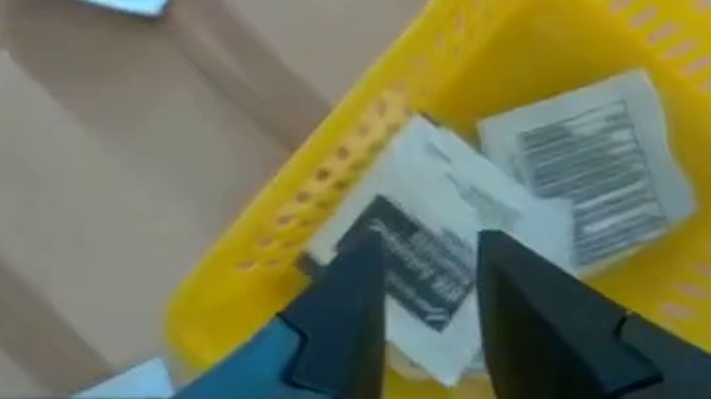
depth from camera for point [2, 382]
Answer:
0.199 m.
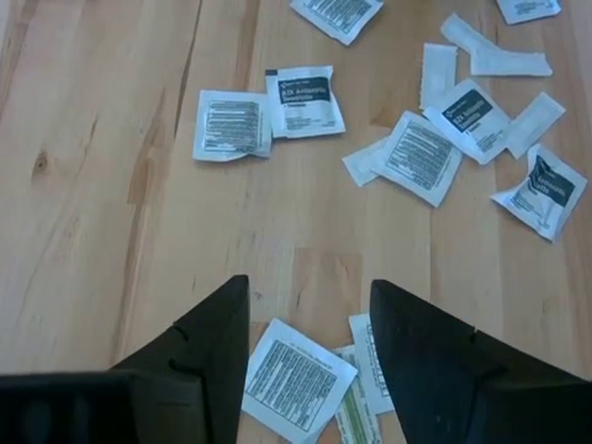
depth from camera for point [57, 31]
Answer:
0.282 m.
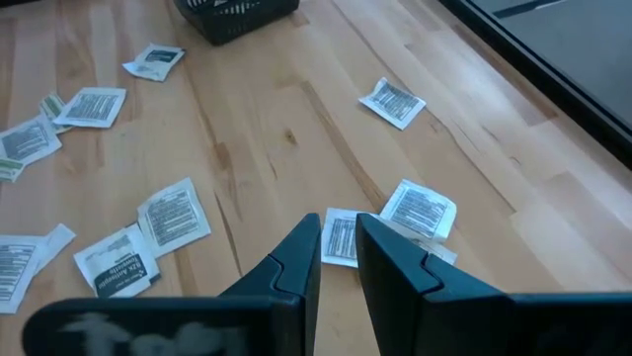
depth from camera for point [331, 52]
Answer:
0.385 m.
